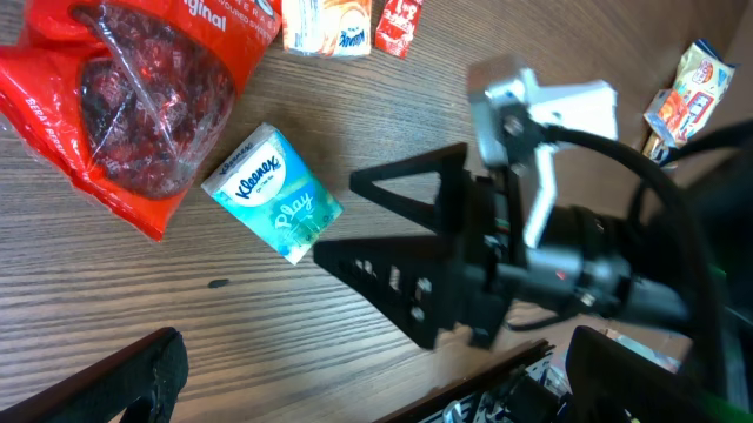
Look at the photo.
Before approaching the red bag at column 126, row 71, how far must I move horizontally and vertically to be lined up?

90 millimeters left and 58 millimeters up

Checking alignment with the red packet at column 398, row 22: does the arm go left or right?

right

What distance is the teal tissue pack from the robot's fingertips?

approx. 139 millimeters

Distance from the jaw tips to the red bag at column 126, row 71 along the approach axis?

approx. 74 millimeters

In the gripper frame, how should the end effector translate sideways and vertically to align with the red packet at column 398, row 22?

15 millimeters right and 75 millimeters up

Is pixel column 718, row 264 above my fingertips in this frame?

yes

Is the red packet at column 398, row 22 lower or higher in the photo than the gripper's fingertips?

higher

